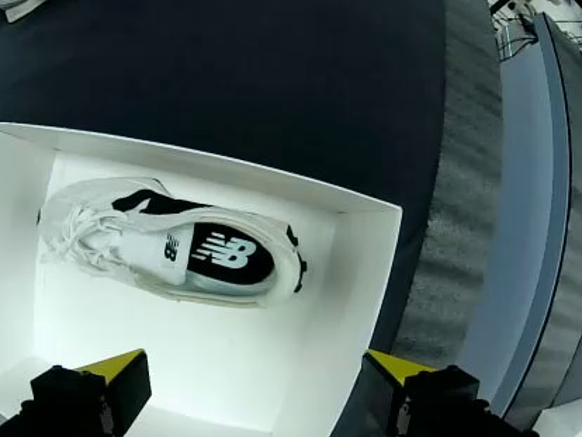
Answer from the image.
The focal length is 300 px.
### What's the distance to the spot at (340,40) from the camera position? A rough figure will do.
The z-distance from the camera to the spot at (340,40) is 34 centimeters.

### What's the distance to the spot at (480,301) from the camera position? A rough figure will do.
The z-distance from the camera to the spot at (480,301) is 36 centimeters.

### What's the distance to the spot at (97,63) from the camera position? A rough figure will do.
The z-distance from the camera to the spot at (97,63) is 30 centimeters.

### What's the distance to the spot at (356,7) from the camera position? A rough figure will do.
The z-distance from the camera to the spot at (356,7) is 34 centimeters.

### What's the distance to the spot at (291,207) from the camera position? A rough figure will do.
The z-distance from the camera to the spot at (291,207) is 32 centimeters.

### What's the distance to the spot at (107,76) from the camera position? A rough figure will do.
The z-distance from the camera to the spot at (107,76) is 30 centimeters.

